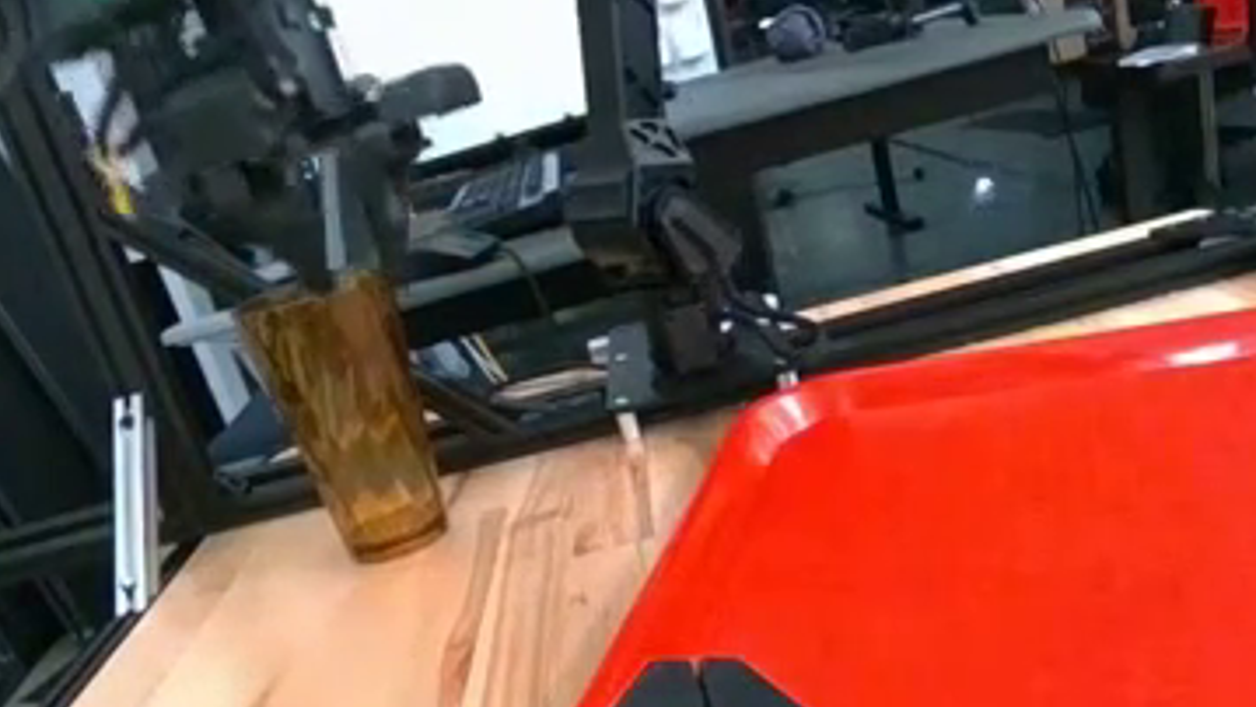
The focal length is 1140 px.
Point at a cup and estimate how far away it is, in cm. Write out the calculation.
Position in the image: (355, 404)
Opposite edges: (312, 293), (388, 555)
Apparent span = sqrt((388 - 312)^2 + (555 - 293)^2) = 273 px
Physical span ≈ 15.6 cm
Depth = focal length * physical span / apparent span = 1140 * 15.6 / 273 = 65.1 cm
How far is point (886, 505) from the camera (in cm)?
55.6
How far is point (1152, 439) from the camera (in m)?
0.542
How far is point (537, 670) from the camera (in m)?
0.502
